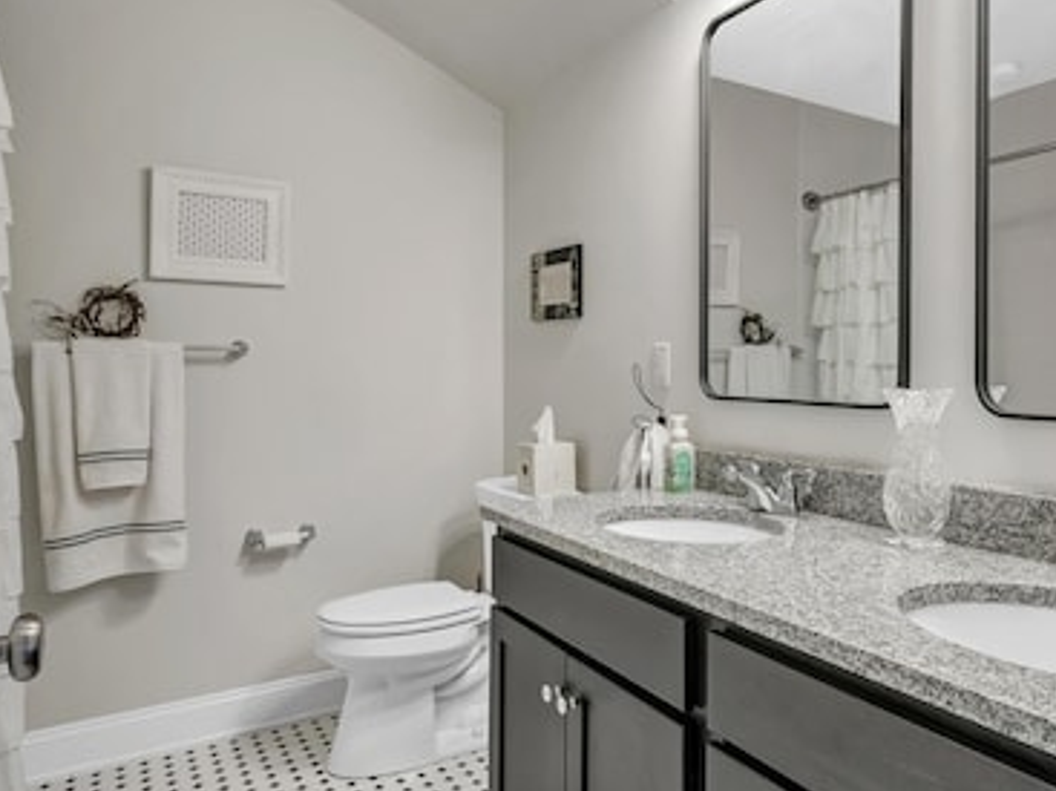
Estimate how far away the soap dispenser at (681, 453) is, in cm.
204.7
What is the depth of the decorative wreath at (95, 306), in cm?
236.7
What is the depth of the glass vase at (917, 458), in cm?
141.9
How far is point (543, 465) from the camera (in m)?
2.48
